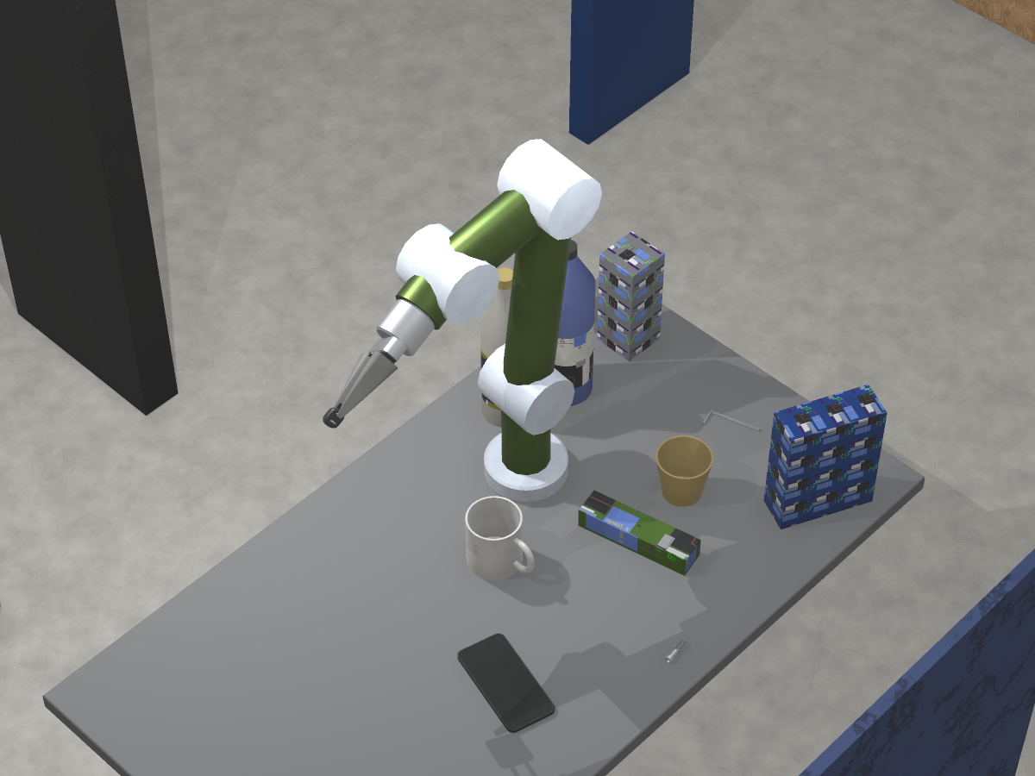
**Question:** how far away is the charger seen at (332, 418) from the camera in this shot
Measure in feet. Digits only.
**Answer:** 10.6

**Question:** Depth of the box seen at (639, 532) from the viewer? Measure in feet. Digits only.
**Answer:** 11.6

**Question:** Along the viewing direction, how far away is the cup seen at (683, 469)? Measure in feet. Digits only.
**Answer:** 12.0

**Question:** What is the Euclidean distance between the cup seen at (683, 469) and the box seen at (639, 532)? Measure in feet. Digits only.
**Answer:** 0.5

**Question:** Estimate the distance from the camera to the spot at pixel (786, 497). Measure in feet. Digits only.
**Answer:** 11.6

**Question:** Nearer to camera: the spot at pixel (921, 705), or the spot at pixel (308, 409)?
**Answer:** spot at pixel (921, 705)

